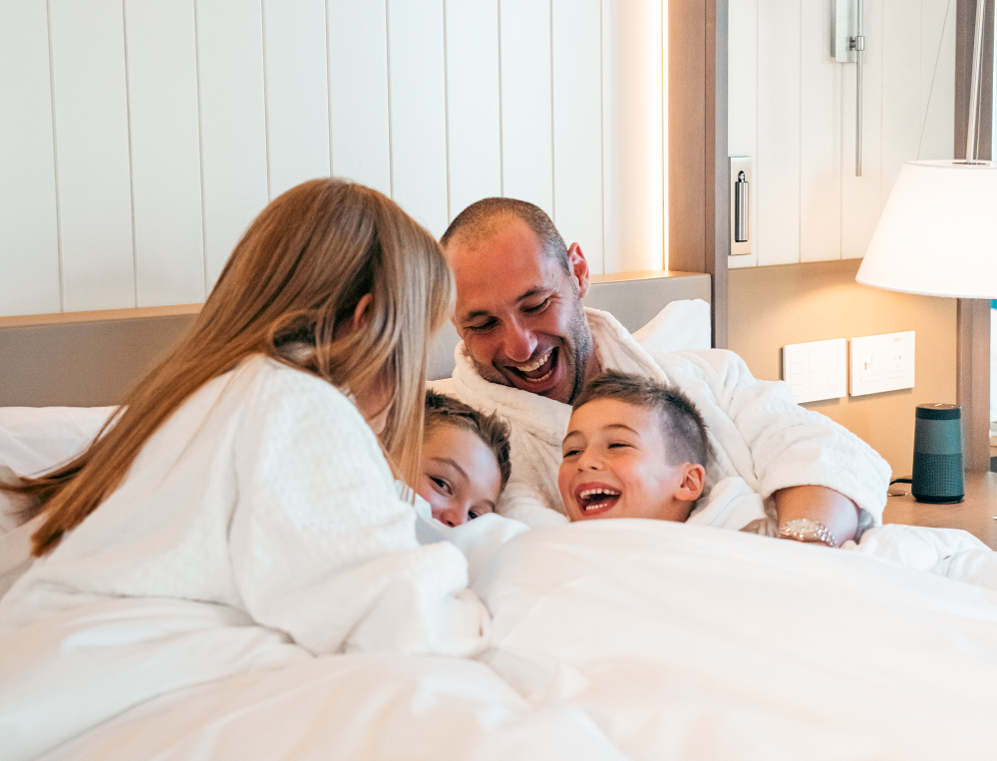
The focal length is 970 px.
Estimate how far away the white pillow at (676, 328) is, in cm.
191.9
